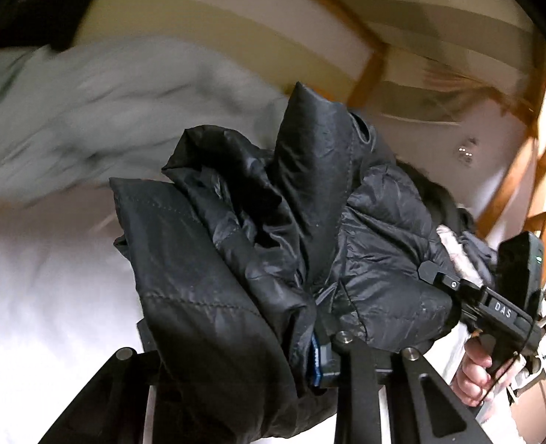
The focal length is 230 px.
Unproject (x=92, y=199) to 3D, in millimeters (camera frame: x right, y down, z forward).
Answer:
(-323, -45, 315)

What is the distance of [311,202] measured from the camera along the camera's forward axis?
0.108 metres

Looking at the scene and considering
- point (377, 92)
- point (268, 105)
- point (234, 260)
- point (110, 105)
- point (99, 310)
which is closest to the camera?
point (234, 260)

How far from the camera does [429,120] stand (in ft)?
2.782

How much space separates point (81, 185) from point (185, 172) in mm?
383

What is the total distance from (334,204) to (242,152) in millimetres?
54

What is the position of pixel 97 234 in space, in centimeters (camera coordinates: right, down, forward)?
(-26.9, 1.5, 27.3)

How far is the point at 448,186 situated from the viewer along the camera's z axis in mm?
862

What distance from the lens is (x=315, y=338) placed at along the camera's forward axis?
0.272 feet

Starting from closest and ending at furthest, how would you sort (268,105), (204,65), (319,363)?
(319,363)
(204,65)
(268,105)

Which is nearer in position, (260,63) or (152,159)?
(152,159)

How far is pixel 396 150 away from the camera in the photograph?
1.078m

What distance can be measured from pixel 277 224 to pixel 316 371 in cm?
6.9

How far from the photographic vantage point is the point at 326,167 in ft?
0.350

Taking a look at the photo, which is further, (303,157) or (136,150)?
(136,150)

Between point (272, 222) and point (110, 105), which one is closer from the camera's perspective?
point (272, 222)

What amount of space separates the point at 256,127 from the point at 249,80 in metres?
0.186

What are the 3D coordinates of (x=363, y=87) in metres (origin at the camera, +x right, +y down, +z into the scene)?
(0.575, -0.852, 1.173)

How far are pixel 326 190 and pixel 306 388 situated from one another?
9.1cm

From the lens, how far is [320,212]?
0.358 feet

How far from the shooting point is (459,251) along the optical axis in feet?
1.889

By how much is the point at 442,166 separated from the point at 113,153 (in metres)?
1.291

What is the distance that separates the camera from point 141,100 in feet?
1.182
